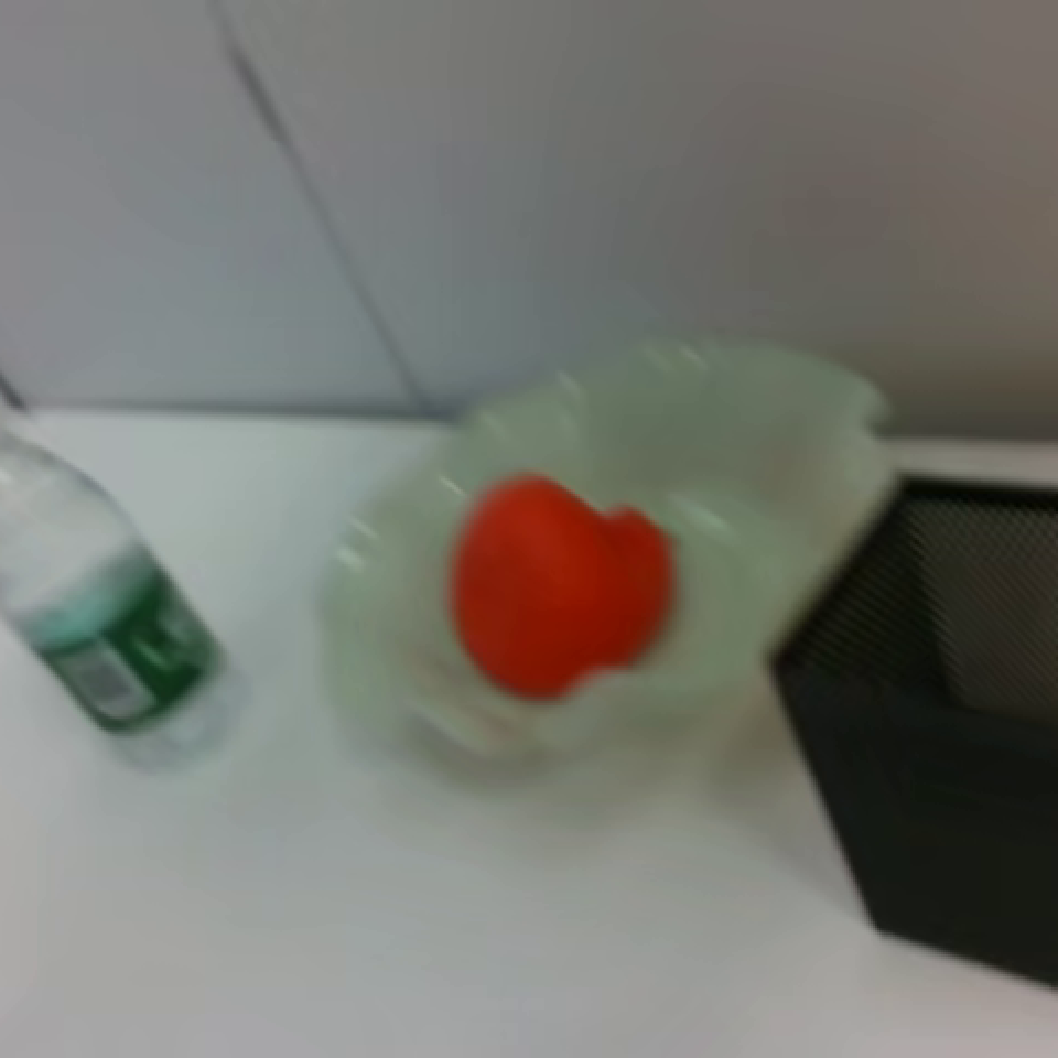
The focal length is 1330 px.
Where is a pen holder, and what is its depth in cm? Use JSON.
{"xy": [995, 730], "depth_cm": 27.6}
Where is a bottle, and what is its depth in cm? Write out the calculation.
Position in the image: (93, 620)
Endpoints: (7, 621), (129, 516)
Apparent size = sqrt((129 - 7)^2 + (621 - 516)^2) = 161 px
Actual size ≈ 6.0 cm
Distance = focal length * actual size / apparent size = 1330 * 6.0 / 161 = 49.6 cm
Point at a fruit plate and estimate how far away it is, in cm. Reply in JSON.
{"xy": [774, 472], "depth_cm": 51.5}
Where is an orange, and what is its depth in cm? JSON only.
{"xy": [558, 583], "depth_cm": 46.2}
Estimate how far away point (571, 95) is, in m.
0.527
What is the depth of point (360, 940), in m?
0.442
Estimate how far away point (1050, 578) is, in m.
0.334
